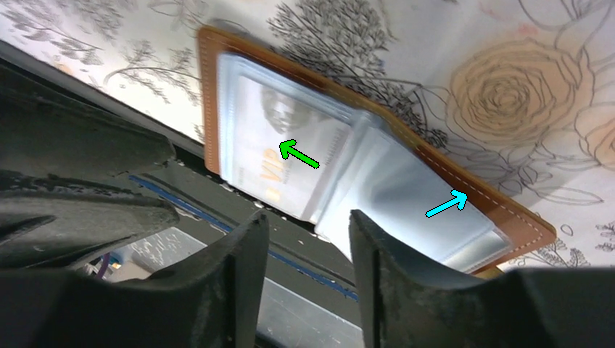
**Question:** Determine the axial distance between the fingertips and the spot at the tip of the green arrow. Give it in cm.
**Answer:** Approximately 2.8 cm.

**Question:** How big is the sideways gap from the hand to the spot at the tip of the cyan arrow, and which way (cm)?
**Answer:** 6.4 cm right.

